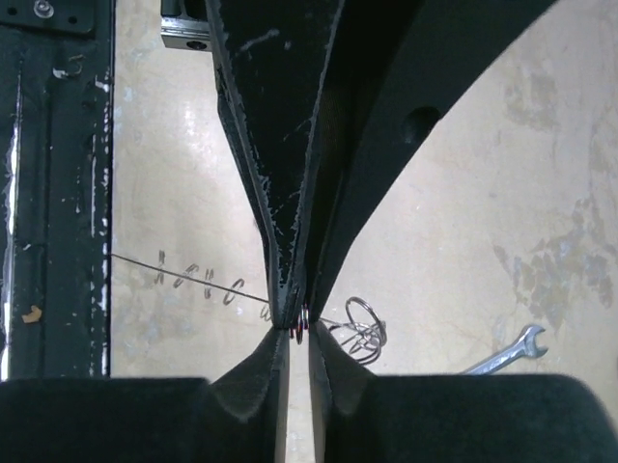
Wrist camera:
How much further from the lens than pixel (380, 325) is pixel (614, 141)? Measure in inches. Return JSON. Answer: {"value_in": 5.8}
How far does the camera sit from pixel (612, 408)? Measure in inches. Return JSON. Answer: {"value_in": 17.7}
depth of pixel (400, 418)
Measure in inches. Return JSON. Answer: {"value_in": 1.3}
Guess how far pixel (104, 43) is from the lens. Measure in inches. Return JSON. Answer: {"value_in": 13.3}
What is the depth value of pixel (611, 113)? Measure in inches. Return JSON. Answer: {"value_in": 21.0}
Tell me the distance from the viewpoint to pixel (355, 141). Measure in inches. Return JSON. Answer: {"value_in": 3.5}
Pixel (611, 113) is how far from pixel (380, 325)? Measure in inches. Return JSON. Answer: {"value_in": 16.8}
I'm wondering how far pixel (355, 141) is from pixel (614, 141). Measure in inches. Return JSON. Answer: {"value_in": 23.0}
